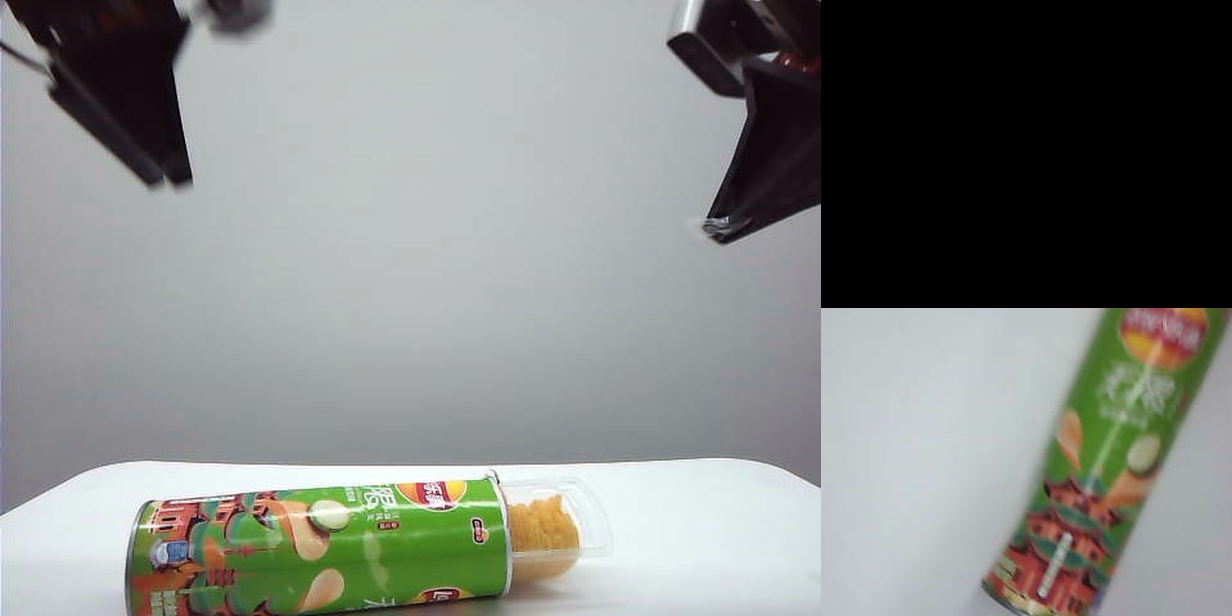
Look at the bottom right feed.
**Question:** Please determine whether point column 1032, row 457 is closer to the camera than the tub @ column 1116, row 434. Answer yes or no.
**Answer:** No.

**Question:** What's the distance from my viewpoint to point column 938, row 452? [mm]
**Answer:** 367 millimeters.

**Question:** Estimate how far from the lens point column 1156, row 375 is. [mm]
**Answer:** 291 millimeters.

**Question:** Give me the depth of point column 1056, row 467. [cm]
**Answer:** 29.6 centimeters.

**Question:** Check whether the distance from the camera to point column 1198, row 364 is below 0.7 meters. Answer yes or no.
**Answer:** Yes.

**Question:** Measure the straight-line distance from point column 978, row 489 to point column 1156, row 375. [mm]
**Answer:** 136 millimeters.

